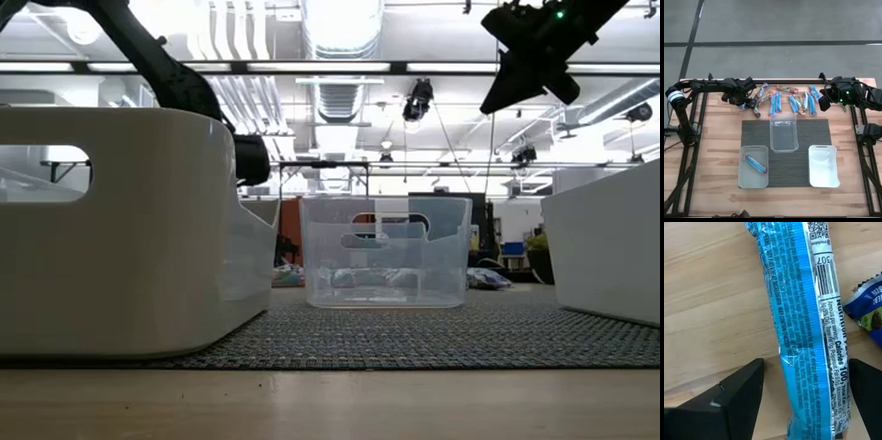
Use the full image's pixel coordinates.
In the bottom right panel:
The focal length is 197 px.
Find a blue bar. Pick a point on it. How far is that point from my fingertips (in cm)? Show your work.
Where the fingertips would meet: at (807, 366), depth ≈ 11.0 cm
Blue bar: at (804, 325), depth ≈ 8.7 cm
Forward = object depth - fingertip depth = 8.7 - 11.0 = -2.3 cm
Right of the fingertips ≈ -0.3 cm
Down from the fingertips ≈ -2.2 cm
Distance = sqrt(forward^2 + right^2 + down^2) = sqrt((-2.3)^2 + (-0.3)^2 + (-2.2)^2) = 3.2 cm
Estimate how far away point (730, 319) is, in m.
0.106
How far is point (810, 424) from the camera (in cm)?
9.2
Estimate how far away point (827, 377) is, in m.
0.089
